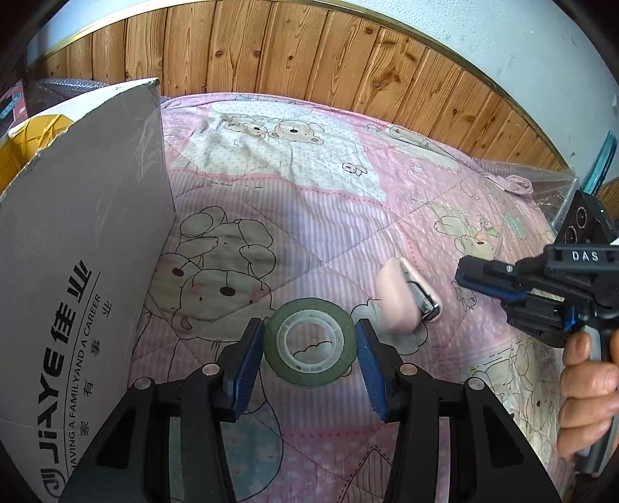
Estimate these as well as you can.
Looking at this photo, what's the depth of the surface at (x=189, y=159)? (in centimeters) 22.7
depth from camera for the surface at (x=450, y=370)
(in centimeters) 15.4
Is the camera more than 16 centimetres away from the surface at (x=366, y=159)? yes
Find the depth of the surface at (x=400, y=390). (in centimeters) 6.5
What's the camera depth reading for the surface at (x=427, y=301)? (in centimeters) 15.8
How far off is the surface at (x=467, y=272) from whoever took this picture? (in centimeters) 14.4
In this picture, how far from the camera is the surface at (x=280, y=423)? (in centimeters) 11.4
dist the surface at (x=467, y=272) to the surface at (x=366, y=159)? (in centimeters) 22.6
